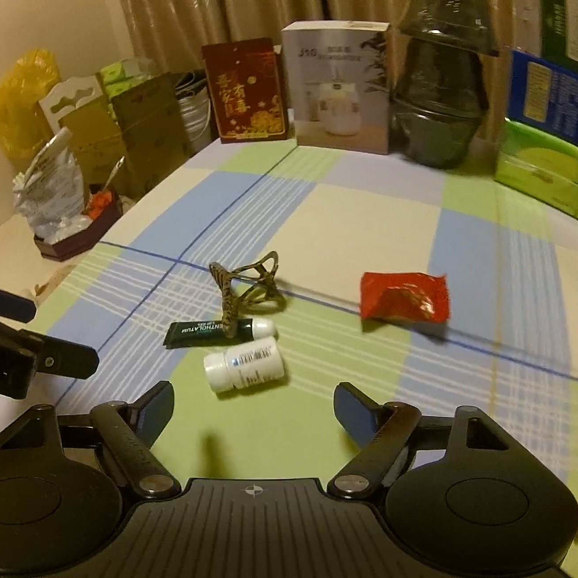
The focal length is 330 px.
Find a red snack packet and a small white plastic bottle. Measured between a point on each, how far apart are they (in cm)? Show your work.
Red snack packet: at (388, 295), depth ≈ 21.5 cm
Small white plastic bottle: at (243, 366), depth ≈ 19.8 cm
Gap in the image plane ≈ 10.8 cm
Depth gap = 21.5 - 19.8 = 1.7 cm
Total distance = √(gap in the image plane² + depth gap²) = √(10.8² + 1.7²) = 10.9 cm
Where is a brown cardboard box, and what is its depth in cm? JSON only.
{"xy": [149, 135], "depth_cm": 100.9}
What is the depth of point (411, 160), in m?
0.379
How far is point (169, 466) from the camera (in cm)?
18.2
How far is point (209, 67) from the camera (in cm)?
37.7
